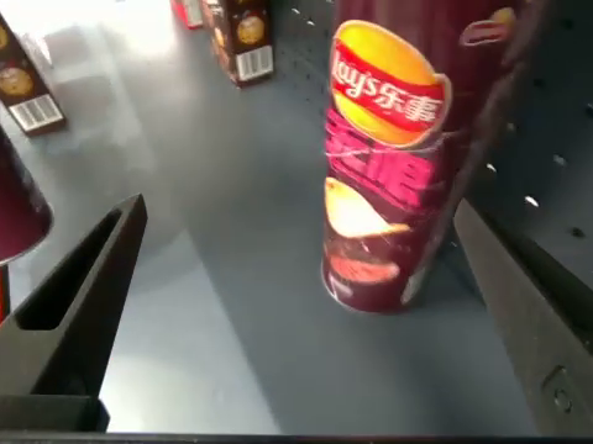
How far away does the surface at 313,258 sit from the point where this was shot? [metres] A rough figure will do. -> 0.31 m
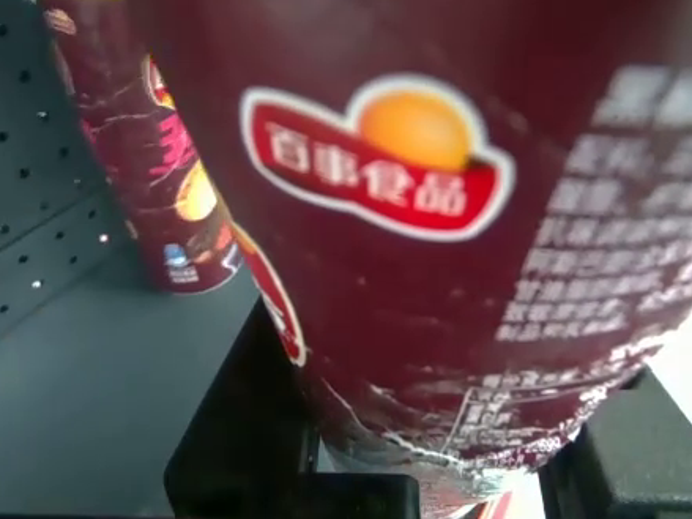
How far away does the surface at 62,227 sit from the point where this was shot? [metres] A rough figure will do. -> 0.33 m
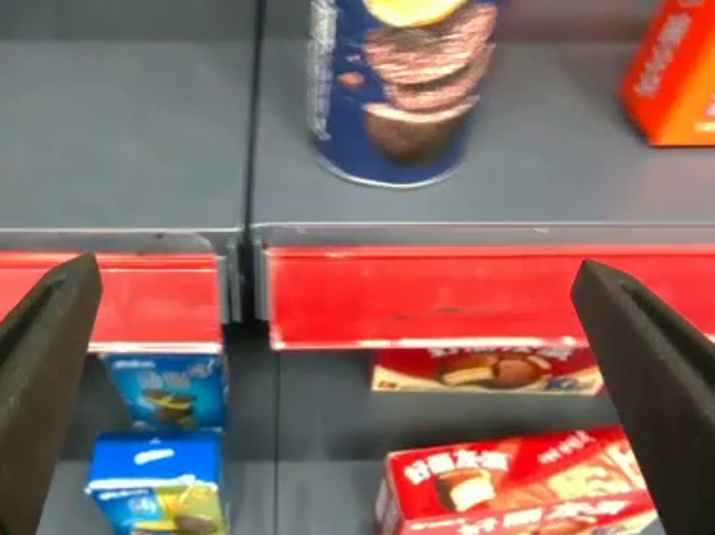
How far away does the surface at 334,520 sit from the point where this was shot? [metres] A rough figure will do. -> 0.56 m
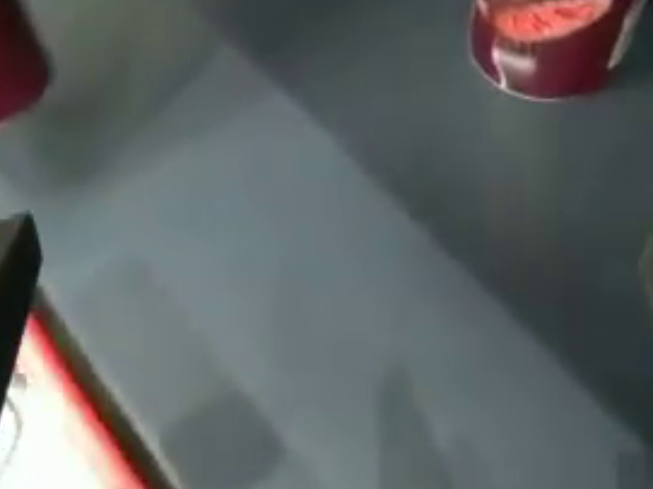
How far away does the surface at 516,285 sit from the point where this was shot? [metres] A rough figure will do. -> 0.30 m
